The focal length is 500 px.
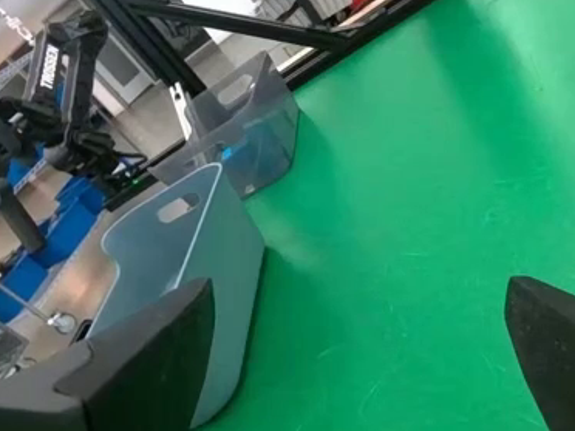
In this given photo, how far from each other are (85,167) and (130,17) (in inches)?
10.67

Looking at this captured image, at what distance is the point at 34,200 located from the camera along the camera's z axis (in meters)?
3.520

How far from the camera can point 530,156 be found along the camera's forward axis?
0.981 ft

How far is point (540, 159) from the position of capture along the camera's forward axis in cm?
29.2

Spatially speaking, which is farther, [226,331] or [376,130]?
[376,130]

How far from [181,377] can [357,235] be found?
0.916 ft

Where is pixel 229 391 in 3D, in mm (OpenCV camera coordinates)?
(-35, 108, 310)

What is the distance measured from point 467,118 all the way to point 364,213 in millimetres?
108

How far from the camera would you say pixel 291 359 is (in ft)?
1.018

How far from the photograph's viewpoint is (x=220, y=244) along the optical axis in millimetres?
344

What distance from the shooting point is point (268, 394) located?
0.301m

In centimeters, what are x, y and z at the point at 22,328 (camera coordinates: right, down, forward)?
(-164.1, 70.1, 318.1)

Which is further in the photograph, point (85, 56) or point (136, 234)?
point (85, 56)

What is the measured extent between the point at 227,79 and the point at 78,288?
3137 mm

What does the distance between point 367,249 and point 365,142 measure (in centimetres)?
14.4

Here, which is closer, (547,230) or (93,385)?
(93,385)

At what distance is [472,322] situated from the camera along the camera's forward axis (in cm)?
24.2

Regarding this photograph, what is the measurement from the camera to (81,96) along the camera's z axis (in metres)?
0.813

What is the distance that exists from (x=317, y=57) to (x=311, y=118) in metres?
0.131

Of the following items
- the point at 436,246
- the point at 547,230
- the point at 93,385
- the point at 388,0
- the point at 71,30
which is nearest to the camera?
the point at 93,385

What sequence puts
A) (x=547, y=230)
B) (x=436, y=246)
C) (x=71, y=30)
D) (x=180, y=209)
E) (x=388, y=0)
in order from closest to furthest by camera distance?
(x=547, y=230), (x=436, y=246), (x=180, y=209), (x=388, y=0), (x=71, y=30)

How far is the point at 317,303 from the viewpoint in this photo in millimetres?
332

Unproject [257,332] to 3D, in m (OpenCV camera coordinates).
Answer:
(-0.021, 0.082, 0.354)
